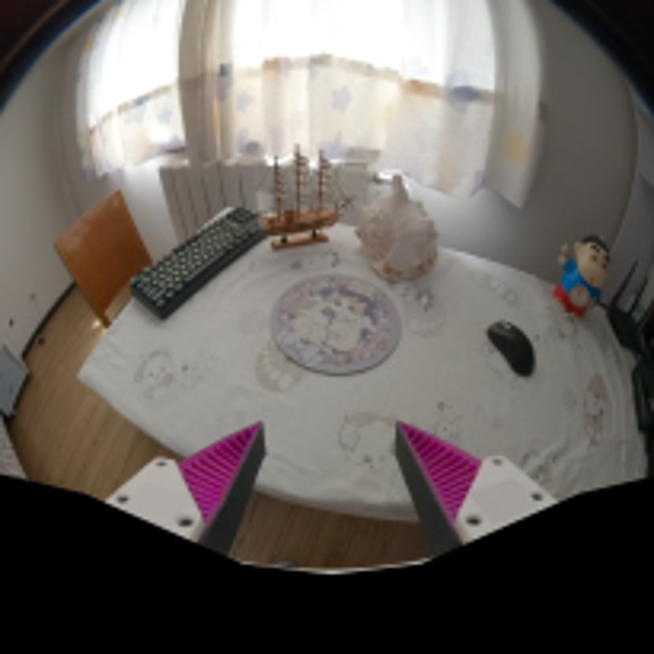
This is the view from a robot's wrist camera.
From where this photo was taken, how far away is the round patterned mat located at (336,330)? The round patterned mat located at (336,330) sits 0.468 meters from the camera.
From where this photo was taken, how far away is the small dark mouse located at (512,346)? The small dark mouse located at (512,346) sits 0.428 meters from the camera.
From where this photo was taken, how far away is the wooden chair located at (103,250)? The wooden chair located at (103,250) sits 0.734 meters from the camera.
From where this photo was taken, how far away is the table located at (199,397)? The table located at (199,397) sits 0.377 meters from the camera.
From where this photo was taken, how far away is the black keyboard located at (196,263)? The black keyboard located at (196,263) sits 0.515 meters from the camera.
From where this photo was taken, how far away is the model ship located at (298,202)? The model ship located at (298,202) sits 0.537 meters from the camera.
